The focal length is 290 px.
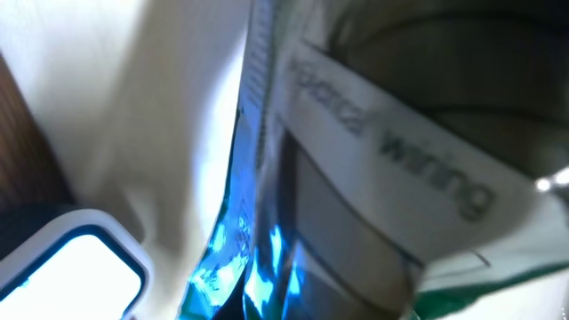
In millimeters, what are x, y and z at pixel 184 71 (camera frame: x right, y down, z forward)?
(-56, -50, 164)

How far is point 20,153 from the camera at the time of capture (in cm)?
20.3

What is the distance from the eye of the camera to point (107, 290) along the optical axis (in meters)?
0.164

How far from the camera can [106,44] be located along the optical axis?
169 mm

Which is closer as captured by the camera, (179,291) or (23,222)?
(23,222)

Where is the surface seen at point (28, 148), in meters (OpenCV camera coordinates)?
(-0.185, -0.008, 0.208)

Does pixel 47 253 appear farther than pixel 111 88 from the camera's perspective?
No

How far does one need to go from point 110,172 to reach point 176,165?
60 mm

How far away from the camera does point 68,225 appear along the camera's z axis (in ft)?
0.468

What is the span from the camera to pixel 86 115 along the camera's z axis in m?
0.196

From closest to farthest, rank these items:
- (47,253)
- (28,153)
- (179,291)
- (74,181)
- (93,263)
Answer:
(47,253) → (93,263) → (28,153) → (74,181) → (179,291)

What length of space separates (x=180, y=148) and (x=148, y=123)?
0.087 feet

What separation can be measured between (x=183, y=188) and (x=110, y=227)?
54 mm

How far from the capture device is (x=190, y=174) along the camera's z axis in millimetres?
199

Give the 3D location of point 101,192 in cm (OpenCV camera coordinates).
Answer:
(-14.3, 2.7, 22.8)

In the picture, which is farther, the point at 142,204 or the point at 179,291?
the point at 179,291

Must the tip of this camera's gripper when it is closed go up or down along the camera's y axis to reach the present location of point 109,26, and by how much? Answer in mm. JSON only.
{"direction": "up", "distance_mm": 111}

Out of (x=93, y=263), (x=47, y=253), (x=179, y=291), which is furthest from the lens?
(x=179, y=291)

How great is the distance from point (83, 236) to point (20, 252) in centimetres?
2.5

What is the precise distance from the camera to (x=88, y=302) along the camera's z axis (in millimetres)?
157

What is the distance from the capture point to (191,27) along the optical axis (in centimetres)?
15.3

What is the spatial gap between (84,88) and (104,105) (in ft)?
0.052

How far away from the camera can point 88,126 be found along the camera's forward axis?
0.657 ft

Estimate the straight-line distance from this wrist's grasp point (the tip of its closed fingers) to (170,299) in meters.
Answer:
0.221

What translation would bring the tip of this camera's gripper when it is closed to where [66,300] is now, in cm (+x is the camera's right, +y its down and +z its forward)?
(-11.1, 3.8, 5.2)
